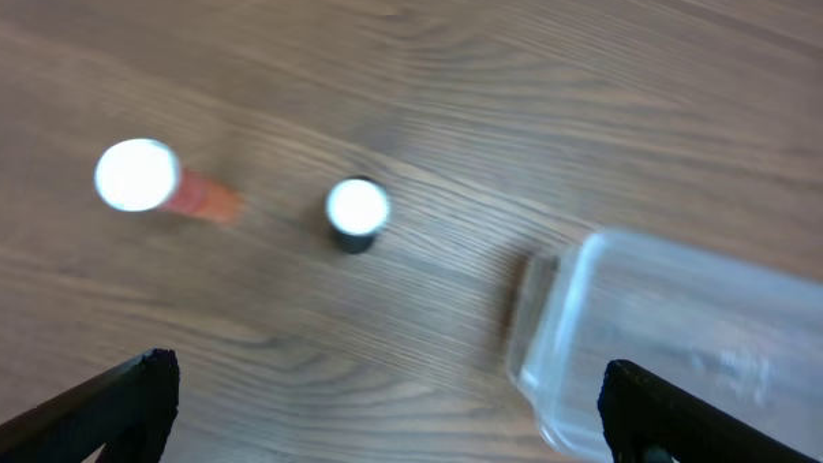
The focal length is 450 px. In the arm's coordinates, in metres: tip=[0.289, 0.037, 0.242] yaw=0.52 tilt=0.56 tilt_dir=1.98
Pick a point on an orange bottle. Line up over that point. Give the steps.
Orange bottle: at (175, 191)
Going straight down, the gripper lands at: (364, 293)
Error right in the image ~ -0.096 m
Error up in the image ~ 0.058 m
Image right, in the arm's axes = (cos(yaw), sin(yaw)) = (cos(0.52), sin(0.52)) = (0.868, 0.497)
Image up, in the arm's axes = (-sin(yaw), cos(yaw)) = (-0.497, 0.868)
Move = error right * image right + error up * image up = -0.096 * (0.868, 0.497) + 0.058 * (-0.497, 0.868) = (-0.112, 0.003) m
New position = tip + move = (0.289, 0.037) + (-0.112, 0.003) = (0.177, 0.040) m
Length of the move = sqrt((-0.112)**2 + 0.003**2) = 0.112 m
Lined up already (within 0.02 m)? 0.112 >= 0.02, so no
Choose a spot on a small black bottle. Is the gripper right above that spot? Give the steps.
Small black bottle: at (356, 215)
Going straight down, the gripper lands at: (364, 293)
Error right in the image ~ -0.006 m
Error up in the image ~ 0.050 m
Image right, in the arm's axes = (cos(yaw), sin(yaw)) = (cos(0.52), sin(0.52)) = (0.868, 0.497)
Image up, in the arm's axes = (-sin(yaw), cos(yaw)) = (-0.497, 0.868)
Move = error right * image right + error up * image up = -0.006 * (0.868, 0.497) + 0.050 * (-0.497, 0.868) = (-0.030, 0.040) m
New position = tip + move = (0.289, 0.037) + (-0.030, 0.040) = (0.259, 0.077) m
Length of the move = sqrt((-0.030)**2 + 0.040**2) = 0.050 m
Lined up (within 0.02 m)? 0.050 >= 0.02, so no
